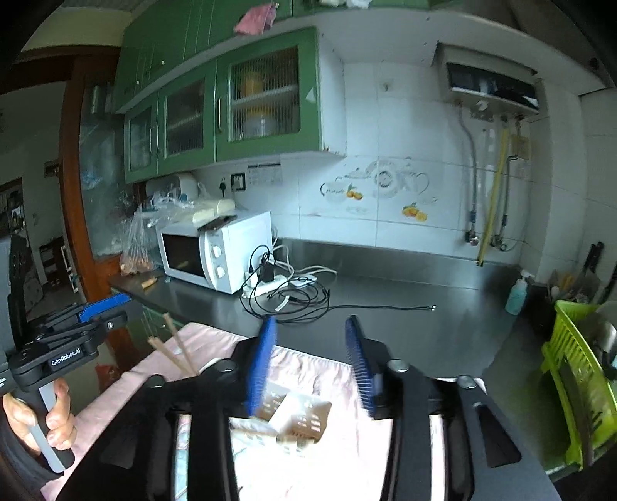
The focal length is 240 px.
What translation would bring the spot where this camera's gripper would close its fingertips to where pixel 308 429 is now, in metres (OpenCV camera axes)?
(0.000, 0.174, 0.116)

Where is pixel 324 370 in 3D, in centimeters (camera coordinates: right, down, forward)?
(3.7, 23.6, 48.2)

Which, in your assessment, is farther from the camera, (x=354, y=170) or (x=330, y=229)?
(x=330, y=229)

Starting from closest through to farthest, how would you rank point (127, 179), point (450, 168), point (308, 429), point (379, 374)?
1. point (379, 374)
2. point (308, 429)
3. point (450, 168)
4. point (127, 179)

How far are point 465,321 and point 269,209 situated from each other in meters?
0.912

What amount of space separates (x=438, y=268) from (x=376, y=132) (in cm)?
58.2

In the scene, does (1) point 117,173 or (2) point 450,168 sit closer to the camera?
(2) point 450,168

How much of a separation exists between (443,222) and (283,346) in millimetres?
722

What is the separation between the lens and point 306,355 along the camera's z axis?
0.529m

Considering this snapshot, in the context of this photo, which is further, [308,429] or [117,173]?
[117,173]

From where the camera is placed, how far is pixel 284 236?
1.071m

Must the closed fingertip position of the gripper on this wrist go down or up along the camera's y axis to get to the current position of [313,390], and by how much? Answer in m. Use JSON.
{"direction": "down", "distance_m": 0.223}

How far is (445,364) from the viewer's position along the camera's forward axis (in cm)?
47.3

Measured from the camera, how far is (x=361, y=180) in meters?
0.866

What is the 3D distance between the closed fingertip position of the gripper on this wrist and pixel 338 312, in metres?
0.616

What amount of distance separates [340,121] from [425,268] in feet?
2.099

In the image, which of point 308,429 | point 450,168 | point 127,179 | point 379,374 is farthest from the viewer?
point 127,179

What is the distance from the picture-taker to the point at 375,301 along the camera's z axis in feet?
2.563

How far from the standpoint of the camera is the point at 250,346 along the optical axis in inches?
3.58

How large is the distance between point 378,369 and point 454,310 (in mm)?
783

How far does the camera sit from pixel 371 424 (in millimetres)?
341

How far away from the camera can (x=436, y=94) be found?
2.030 ft

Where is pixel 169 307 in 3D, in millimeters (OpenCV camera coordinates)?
(-498, 163, 746)

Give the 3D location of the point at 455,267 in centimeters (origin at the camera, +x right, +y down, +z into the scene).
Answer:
(58.9, 2.2, 81.8)

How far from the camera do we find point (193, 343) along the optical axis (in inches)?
21.77

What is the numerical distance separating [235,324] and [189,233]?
39.1 centimetres

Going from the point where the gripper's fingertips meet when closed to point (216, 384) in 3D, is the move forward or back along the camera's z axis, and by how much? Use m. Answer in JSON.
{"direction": "back", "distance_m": 0.063}
